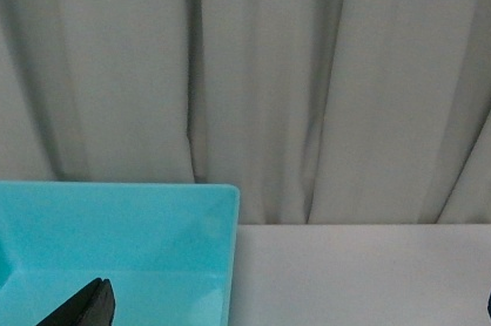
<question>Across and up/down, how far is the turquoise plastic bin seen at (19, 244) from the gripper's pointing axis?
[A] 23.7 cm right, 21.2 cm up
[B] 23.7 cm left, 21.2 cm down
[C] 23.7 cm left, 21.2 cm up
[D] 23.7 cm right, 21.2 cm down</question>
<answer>[B]</answer>
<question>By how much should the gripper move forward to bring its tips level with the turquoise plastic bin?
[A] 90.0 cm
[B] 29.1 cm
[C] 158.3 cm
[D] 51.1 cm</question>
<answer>[B]</answer>
